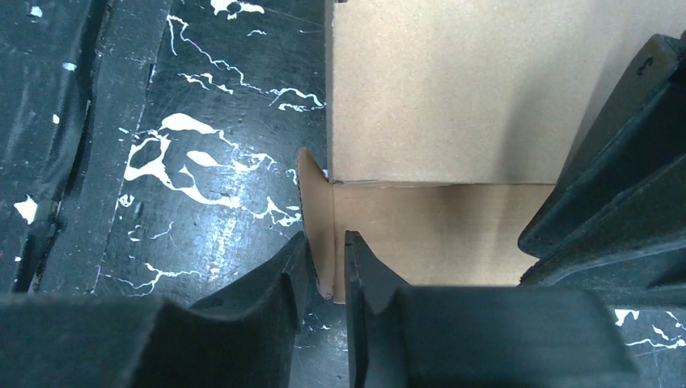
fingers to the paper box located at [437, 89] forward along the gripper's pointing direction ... 3 inches
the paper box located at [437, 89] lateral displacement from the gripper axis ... right: 2 inches
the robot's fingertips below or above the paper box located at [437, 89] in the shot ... below
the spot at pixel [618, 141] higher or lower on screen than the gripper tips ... higher
